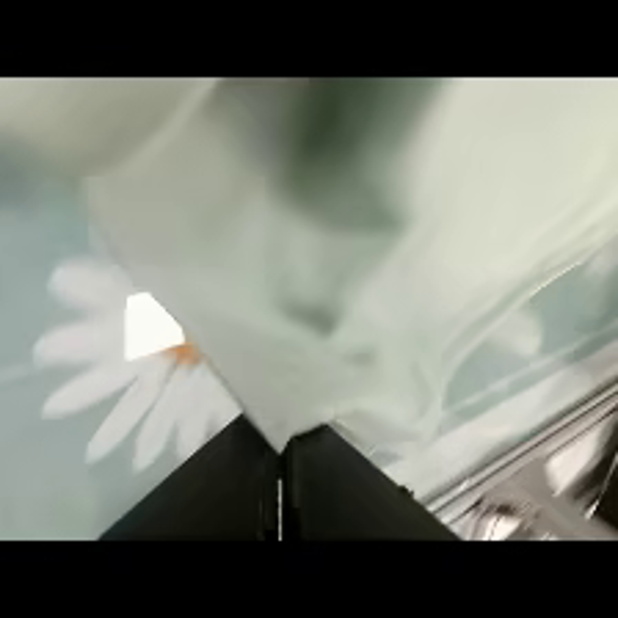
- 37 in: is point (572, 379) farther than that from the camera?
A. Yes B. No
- B
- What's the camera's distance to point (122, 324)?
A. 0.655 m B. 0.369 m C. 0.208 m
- C
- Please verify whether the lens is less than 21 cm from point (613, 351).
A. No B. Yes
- A
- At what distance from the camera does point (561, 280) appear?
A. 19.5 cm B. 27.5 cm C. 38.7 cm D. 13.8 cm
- C
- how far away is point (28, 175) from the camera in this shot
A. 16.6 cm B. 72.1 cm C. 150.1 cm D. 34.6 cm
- A
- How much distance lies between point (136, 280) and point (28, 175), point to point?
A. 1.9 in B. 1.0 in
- A
